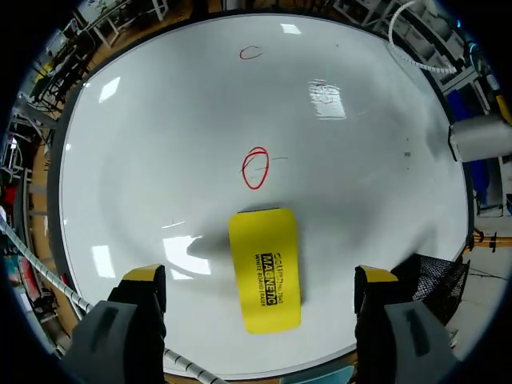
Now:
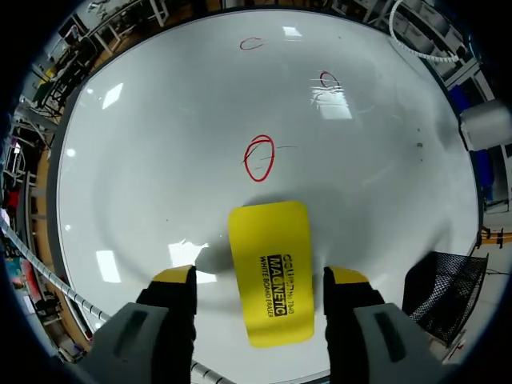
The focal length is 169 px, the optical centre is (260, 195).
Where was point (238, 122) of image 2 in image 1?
[237, 132]
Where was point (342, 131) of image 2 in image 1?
[333, 141]
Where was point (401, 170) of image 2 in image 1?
[390, 178]
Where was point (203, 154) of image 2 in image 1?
[204, 162]
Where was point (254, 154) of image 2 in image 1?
[251, 165]
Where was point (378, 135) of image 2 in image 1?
[369, 145]
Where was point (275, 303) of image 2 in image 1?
[267, 294]
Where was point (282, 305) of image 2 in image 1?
[273, 295]
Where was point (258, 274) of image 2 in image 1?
[252, 269]
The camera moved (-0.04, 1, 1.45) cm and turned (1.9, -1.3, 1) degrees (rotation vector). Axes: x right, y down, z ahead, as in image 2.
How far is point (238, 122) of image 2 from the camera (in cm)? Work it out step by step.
Match in image 1: (237, 132)
Lens distortion: too large to triangulate
Estimated depth ≈ 13.5 cm
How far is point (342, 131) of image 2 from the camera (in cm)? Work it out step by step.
Match in image 1: (333, 141)
Lens distortion: too large to triangulate
Estimated depth ≈ 13.6 cm
